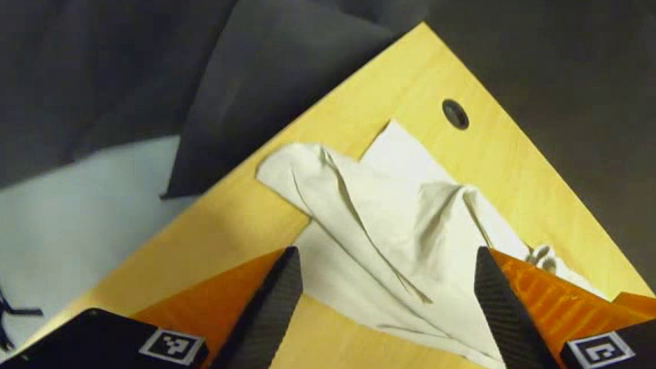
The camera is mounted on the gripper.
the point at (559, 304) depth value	96mm
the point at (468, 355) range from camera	347mm
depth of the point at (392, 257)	327mm
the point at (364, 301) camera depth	319mm
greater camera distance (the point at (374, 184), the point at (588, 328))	the point at (374, 184)
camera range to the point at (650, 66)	359mm
